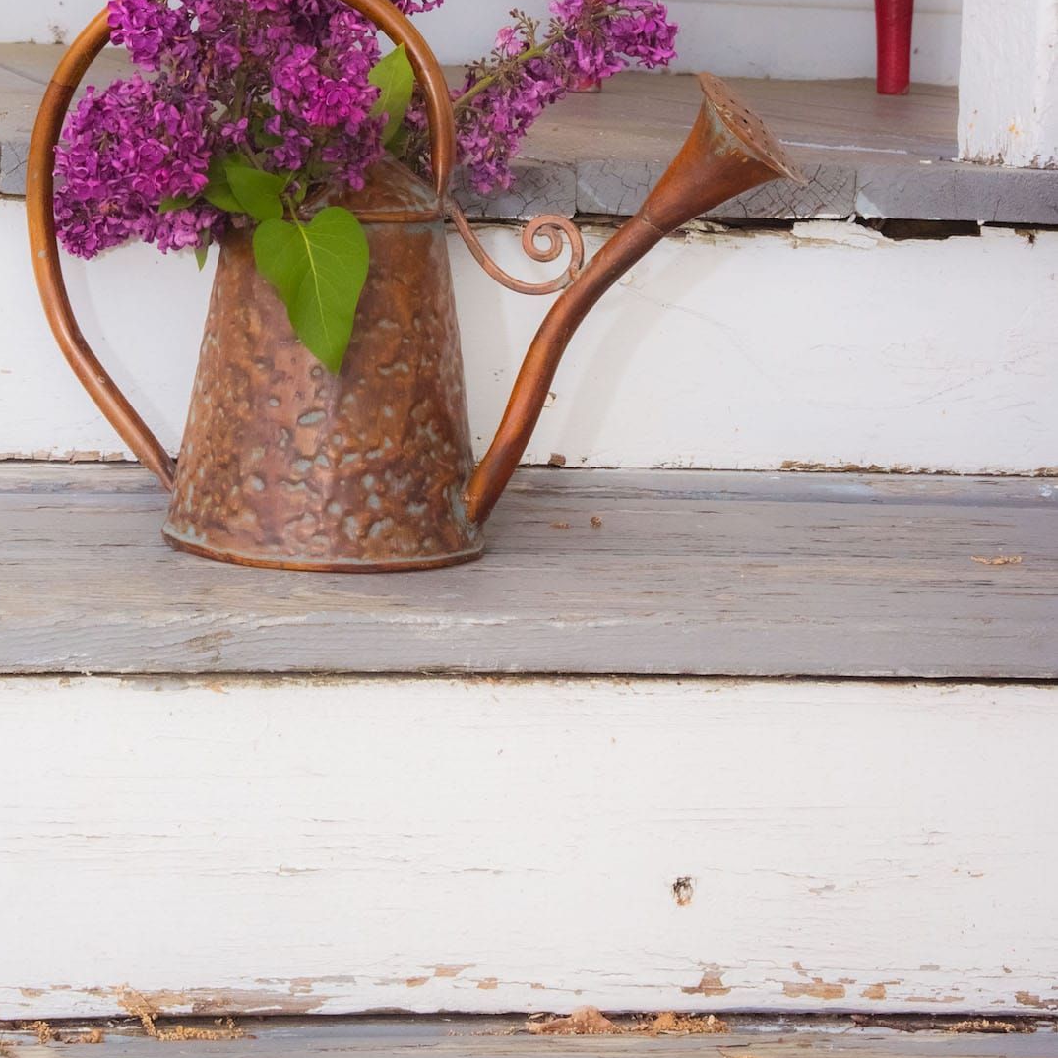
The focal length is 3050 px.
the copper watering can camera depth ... 5.8 feet
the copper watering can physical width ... 1.3 feet
